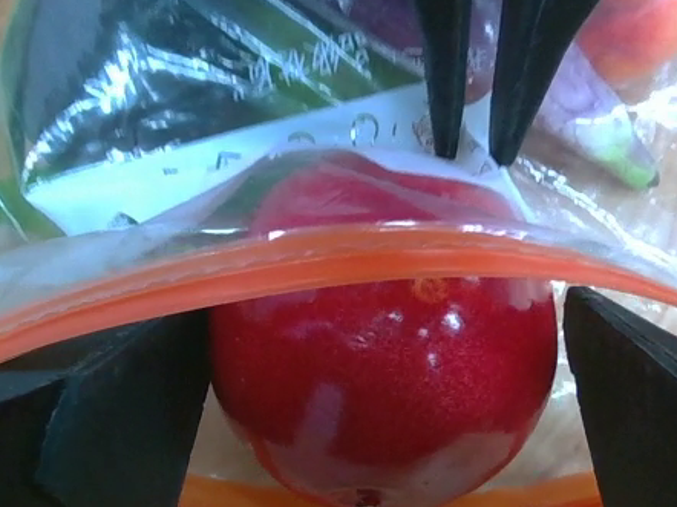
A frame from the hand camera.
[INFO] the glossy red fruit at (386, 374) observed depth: 9.7 centimeters
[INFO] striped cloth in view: 0
